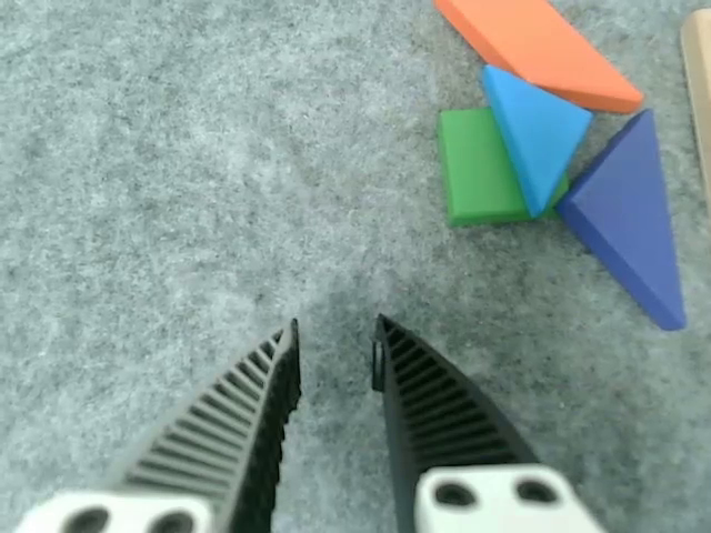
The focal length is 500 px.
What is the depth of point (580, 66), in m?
0.144
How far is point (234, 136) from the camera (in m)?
0.161
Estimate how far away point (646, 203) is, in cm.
14.1
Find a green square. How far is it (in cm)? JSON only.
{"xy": [476, 168], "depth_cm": 14.3}
